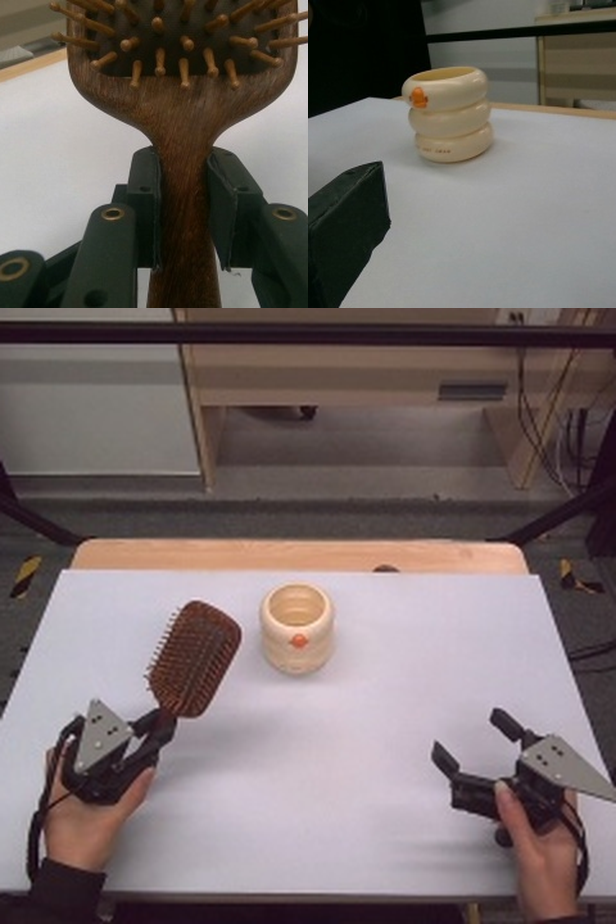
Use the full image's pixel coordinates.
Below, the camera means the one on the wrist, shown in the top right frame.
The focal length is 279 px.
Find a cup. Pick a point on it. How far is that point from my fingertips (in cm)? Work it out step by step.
Where the fingertips would meet: pixel (512, 175), depth ≈ 11.2 cm
Cup: pixel (448, 114), depth ≈ 31.3 cm
Ahead = object depth − fingertip depth = 31.3 − 11.2 = 20.1 cm
Right of the fingertips ≈ -5.6 cm
Down from the fingertips ≈ -5.3 cm
Distance = √(ahead² + right² + down²) = √(20.1² + (-5.6)² + (-5.3)²) = 21.5 cm
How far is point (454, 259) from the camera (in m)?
0.208
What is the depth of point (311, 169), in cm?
37.0
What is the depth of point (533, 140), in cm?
38.1
